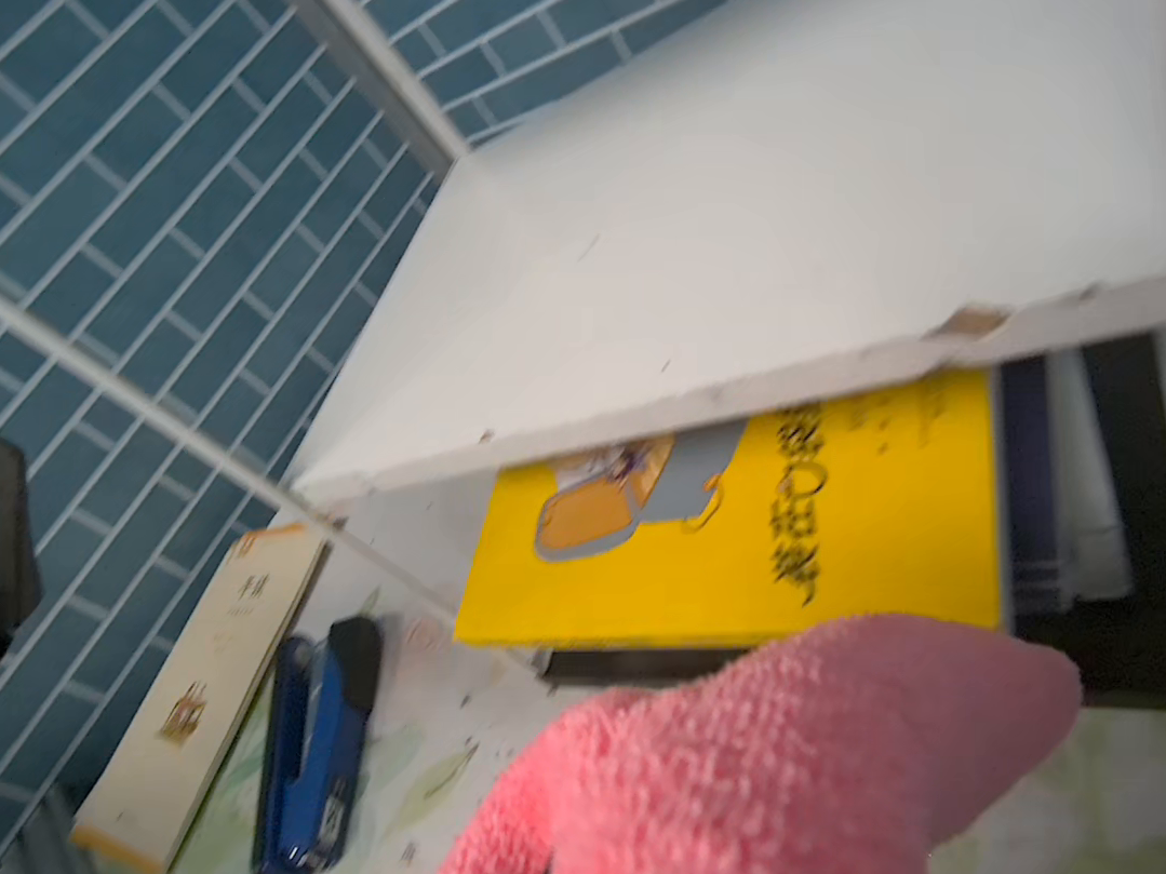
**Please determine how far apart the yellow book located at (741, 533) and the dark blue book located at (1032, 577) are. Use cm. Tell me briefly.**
Looks like 8.3 cm.

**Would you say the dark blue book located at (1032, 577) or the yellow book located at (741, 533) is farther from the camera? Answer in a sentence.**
The yellow book lies farther out.

